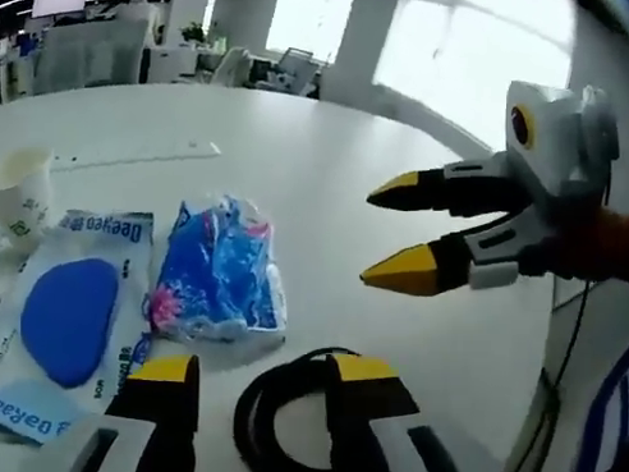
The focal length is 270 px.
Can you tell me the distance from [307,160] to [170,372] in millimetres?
411

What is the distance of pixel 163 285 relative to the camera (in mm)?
187

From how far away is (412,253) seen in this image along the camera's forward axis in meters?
0.148

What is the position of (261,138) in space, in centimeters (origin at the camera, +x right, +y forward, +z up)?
(-9.4, 46.6, 17.8)

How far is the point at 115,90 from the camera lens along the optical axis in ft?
1.791

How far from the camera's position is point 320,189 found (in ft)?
1.268

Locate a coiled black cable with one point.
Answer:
(289, 422)

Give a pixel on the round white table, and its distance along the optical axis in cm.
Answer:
(299,166), 42.3 cm

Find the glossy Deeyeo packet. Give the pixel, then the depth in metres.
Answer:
(67, 320), 0.136 metres

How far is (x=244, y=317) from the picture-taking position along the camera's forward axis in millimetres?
191

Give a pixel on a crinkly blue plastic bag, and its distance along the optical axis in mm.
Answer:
(216, 276), 198 mm

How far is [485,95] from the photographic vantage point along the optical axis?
1.485 metres

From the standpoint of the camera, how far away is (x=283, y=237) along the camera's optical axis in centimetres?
29.3

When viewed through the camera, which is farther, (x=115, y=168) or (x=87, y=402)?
(x=115, y=168)

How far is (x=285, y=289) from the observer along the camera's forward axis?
24.3 centimetres

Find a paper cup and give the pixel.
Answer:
(18, 193)

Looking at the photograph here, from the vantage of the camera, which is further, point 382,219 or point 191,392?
point 382,219

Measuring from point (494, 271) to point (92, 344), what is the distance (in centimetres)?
26.2

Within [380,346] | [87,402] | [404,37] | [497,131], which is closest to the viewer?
[87,402]

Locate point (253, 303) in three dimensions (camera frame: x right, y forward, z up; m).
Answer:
(-0.045, 0.199, -0.052)

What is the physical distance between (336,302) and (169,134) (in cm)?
38.8
